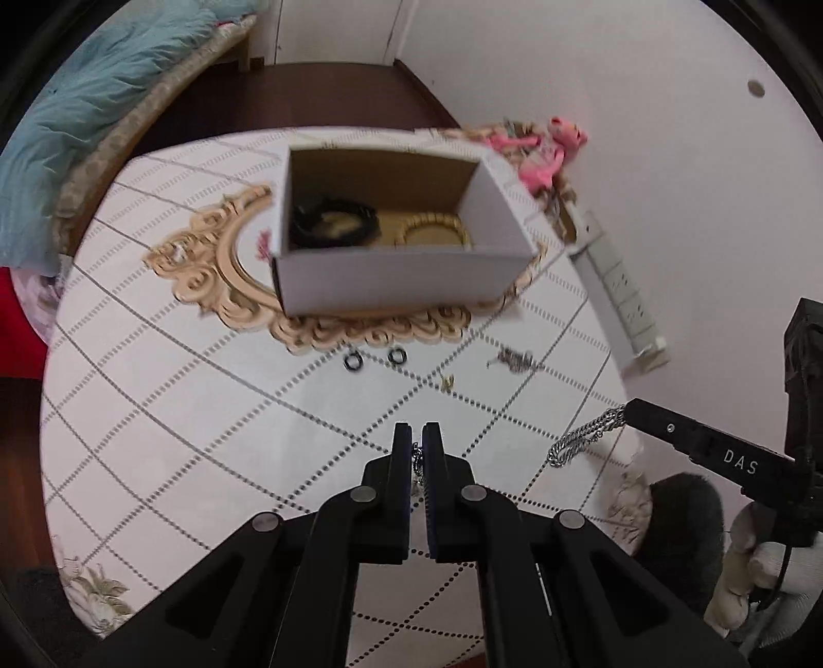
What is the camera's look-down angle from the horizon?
Approx. 59 degrees
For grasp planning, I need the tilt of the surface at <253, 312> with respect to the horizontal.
Approx. 0 degrees
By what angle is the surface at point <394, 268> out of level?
Approx. 90 degrees
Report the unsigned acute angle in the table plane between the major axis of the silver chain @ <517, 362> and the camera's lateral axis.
Approx. 7 degrees
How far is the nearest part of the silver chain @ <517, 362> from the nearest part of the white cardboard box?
Approx. 40 millimeters
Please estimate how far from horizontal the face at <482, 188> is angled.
Approx. 88 degrees
